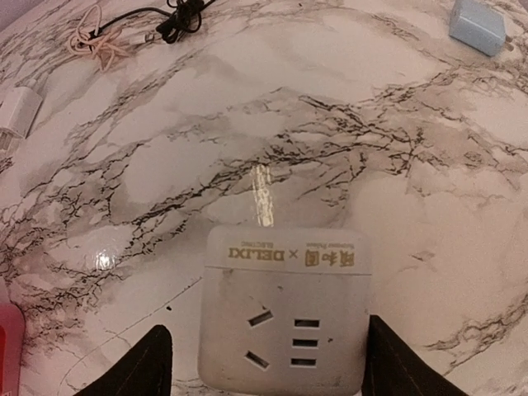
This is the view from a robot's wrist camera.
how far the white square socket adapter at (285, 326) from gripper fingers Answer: 1.6 cm.
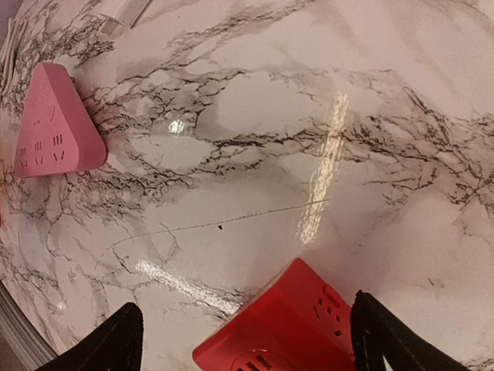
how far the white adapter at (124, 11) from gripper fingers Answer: 25.8 cm.
